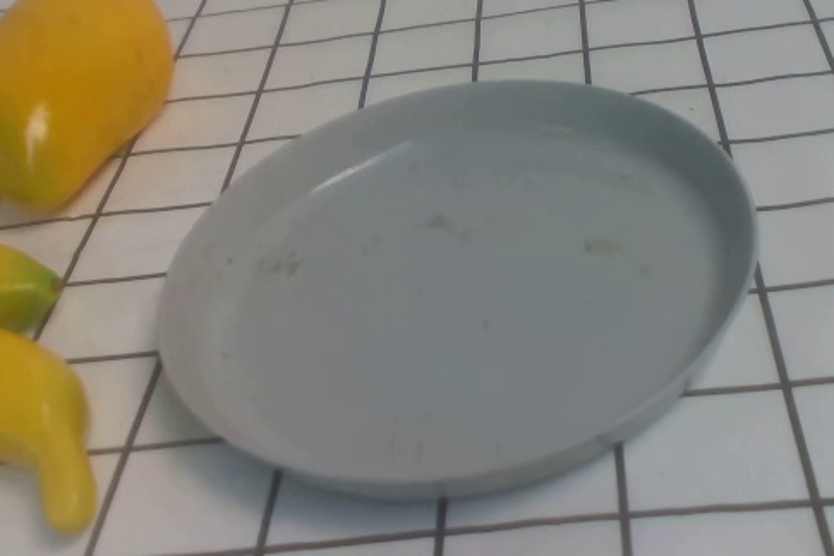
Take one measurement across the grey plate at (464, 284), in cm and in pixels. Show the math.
Physical size ≈ 19.7 cm
Edge pixels: (156, 334), (757, 248)
Size in the image = √((757 − 156)² + (334 − 248)²) = 607 px
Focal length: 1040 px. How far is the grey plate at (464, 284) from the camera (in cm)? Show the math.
Depth = focal length × physical size / size in the image = 1040 × 19.7 / 607 = 33.8 cm
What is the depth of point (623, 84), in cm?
46.5
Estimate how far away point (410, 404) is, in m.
0.326
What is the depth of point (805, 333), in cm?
33.5
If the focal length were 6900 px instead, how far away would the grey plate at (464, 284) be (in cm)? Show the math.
Depth = focal length × physical size / size in the image = 6900 × 19.7 / 607 = 223.9 cm
